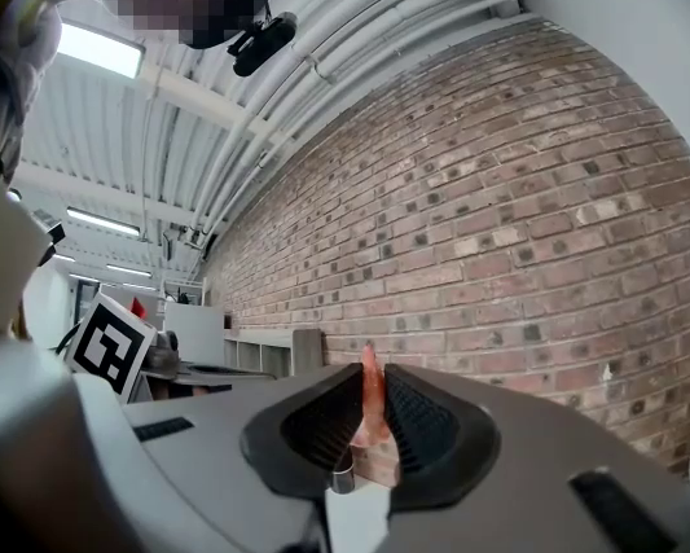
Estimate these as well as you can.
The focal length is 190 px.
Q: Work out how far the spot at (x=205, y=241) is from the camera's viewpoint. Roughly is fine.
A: 237 cm
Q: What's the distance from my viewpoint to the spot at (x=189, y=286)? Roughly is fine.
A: 235 cm
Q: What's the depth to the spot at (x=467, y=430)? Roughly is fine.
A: 4 cm
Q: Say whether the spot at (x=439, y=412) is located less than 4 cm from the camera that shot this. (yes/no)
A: no
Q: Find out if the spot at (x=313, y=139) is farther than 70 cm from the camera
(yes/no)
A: yes
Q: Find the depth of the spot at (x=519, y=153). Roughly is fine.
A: 35 cm
